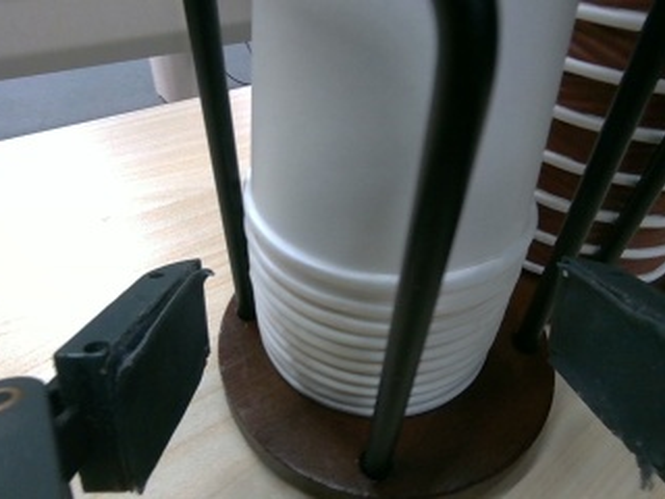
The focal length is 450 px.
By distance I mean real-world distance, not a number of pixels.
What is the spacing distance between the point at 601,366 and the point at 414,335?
35 millimetres

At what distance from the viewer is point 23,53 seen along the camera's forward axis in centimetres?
116.7

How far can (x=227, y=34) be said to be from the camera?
144.4 cm

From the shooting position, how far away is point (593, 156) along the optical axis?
4.04 inches

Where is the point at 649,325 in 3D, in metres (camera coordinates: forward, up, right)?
(0.068, -0.012, 0.049)

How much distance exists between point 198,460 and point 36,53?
1.41 meters

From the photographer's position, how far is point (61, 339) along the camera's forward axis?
0.506 feet

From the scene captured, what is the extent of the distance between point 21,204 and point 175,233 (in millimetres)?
80

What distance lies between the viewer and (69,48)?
48.08 inches

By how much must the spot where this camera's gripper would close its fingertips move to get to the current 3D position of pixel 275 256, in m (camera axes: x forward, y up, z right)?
(-0.011, 0.005, -0.026)

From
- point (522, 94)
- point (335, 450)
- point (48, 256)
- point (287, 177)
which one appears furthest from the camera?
point (48, 256)

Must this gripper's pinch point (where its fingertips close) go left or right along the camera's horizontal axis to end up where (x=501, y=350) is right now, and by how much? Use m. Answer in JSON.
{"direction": "right", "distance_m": 0.041}

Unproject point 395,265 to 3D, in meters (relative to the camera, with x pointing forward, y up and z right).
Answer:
(0.090, -0.003, 0.013)

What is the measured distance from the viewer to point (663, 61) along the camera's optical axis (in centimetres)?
8.6

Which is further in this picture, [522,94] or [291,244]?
[291,244]

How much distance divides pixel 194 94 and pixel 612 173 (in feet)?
5.39

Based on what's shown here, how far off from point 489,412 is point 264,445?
62 mm

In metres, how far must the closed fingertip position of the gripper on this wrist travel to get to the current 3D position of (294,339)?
0.03

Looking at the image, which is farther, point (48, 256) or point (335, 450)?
point (48, 256)

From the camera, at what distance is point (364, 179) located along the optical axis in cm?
8.0

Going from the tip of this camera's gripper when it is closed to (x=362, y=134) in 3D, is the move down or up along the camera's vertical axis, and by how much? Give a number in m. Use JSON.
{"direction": "up", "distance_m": 0.026}

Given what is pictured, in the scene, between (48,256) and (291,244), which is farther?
(48,256)

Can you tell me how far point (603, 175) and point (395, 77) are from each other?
2.49 inches

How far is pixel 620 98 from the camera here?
93 mm

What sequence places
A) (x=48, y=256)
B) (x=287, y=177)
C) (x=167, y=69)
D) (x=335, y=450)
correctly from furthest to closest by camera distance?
(x=167, y=69) > (x=48, y=256) > (x=335, y=450) > (x=287, y=177)

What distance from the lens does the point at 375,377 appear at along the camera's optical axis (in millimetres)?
111

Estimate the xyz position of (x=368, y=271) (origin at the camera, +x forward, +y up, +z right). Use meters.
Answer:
(0.092, -0.004, 0.007)
